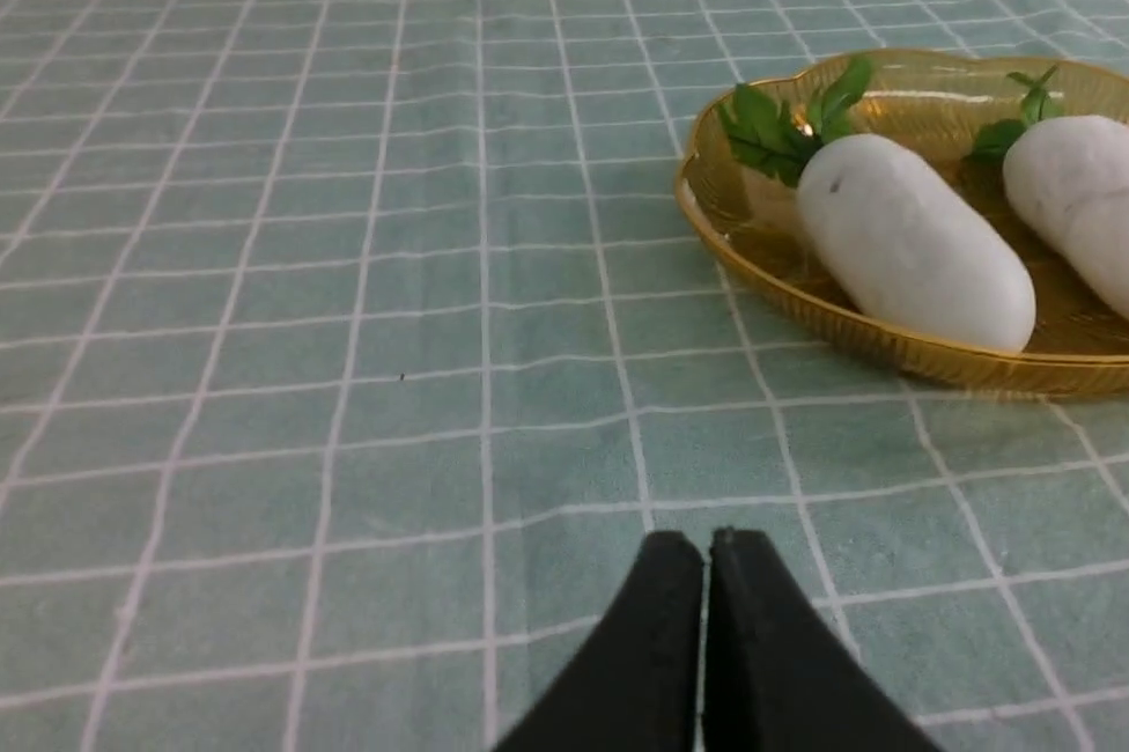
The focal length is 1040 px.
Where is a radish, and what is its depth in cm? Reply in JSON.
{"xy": [916, 256], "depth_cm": 34.4}
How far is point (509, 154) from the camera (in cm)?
49.4
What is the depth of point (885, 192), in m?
0.368
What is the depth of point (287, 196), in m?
0.461
